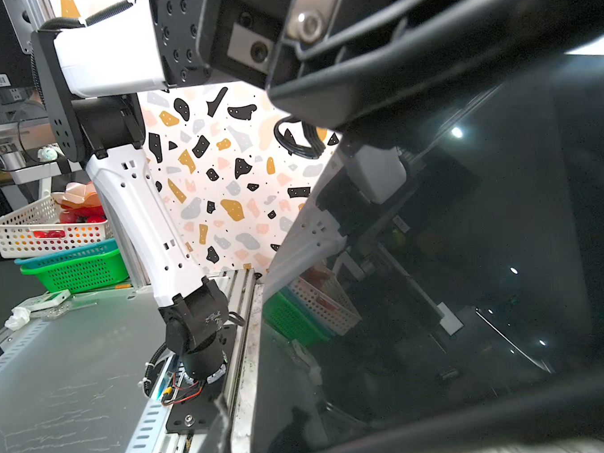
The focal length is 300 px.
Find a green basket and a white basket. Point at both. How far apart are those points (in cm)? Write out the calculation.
Green basket: at (82, 274), depth ≈ 75.1 cm
White basket: at (13, 229), depth ≈ 70.4 cm
Difference across the image ≈ 16.5 cm
Depth difference = 75.1 − 70.4 = 4.7 cm
Distance = √(difference across the image² + depth difference²) = √(16.5² + 4.7²) = 17.2 cm
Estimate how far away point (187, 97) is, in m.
0.623
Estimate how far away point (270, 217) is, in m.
0.714
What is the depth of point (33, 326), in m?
0.687
